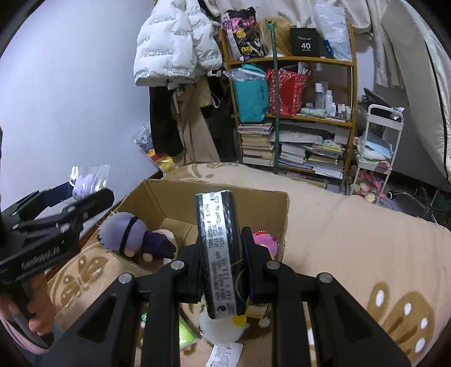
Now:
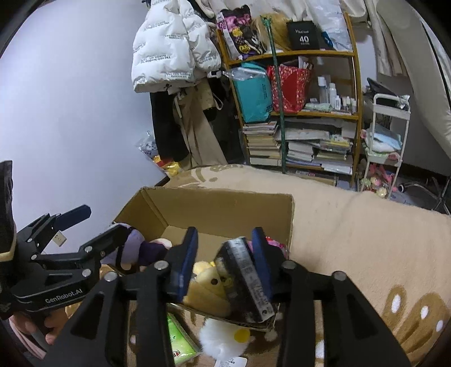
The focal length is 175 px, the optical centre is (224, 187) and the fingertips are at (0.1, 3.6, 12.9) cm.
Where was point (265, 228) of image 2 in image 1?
[259, 224]
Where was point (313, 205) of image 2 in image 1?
[304, 205]
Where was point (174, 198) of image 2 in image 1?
[175, 191]
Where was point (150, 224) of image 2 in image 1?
[151, 215]
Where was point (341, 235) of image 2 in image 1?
[329, 234]
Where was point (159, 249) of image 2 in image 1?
[162, 239]
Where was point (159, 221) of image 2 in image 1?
[158, 213]
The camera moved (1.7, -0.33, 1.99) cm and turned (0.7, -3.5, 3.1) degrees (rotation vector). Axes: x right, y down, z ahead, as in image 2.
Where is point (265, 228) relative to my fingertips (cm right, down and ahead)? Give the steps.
In image 1: (259, 224)
Lens distortion: small
With the camera's turn undone = (259, 224) rotated by (-0.7, 3.5, -3.1) degrees = (272, 225)
Shift in x = 272 - 265 = 7 px, too small to triangulate
Estimated depth ~ 23.4 cm
Right of the camera ~ 5.7 cm
Down from the camera ~ 5.8 cm
From the fingertips = (right, down, depth) - fingertips = (5.7, 5.8, 23.4) - (0.1, 3.6, 12.9) = (5.6, 2.2, 10.5) cm
Between the fingers? no
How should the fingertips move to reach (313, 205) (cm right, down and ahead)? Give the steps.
In image 1: (304, 205)
Lens distortion: too large to triangulate
Estimated depth ~ 31.3 cm
Right of the camera ~ 17.5 cm
Down from the camera ~ 3.6 cm
From the fingertips = (right, down, depth) - fingertips = (17.5, 3.6, 31.3) - (0.1, 3.6, 12.9) = (17.4, 0.0, 18.4) cm
Between the fingers? no
